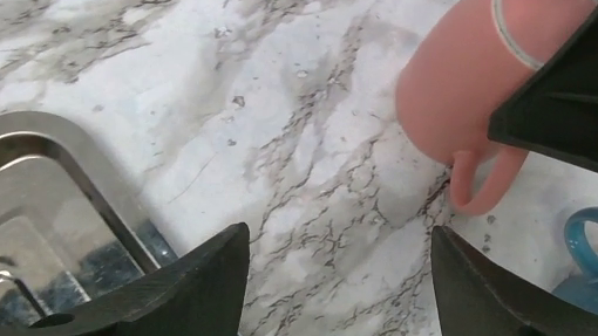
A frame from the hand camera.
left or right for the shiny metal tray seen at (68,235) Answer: left
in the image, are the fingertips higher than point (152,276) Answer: yes
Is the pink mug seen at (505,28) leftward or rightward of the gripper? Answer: right
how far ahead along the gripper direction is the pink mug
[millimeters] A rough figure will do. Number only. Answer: 92
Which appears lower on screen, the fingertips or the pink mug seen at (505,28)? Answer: the fingertips
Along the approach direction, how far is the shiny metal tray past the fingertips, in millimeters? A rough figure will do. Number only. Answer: 44
